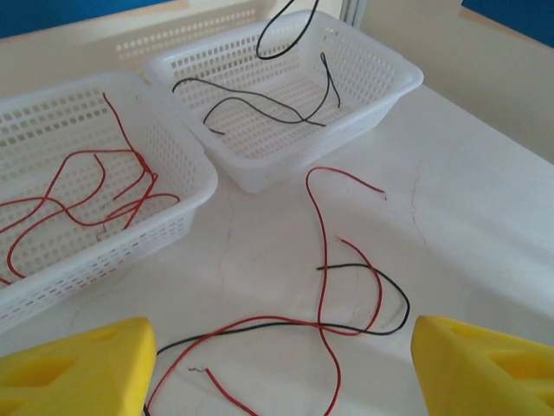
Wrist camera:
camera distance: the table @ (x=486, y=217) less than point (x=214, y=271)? no
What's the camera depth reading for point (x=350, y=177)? 51.0 cm
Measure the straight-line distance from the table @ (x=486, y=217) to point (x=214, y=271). 38.7 cm
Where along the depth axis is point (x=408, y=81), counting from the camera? 50.6 cm
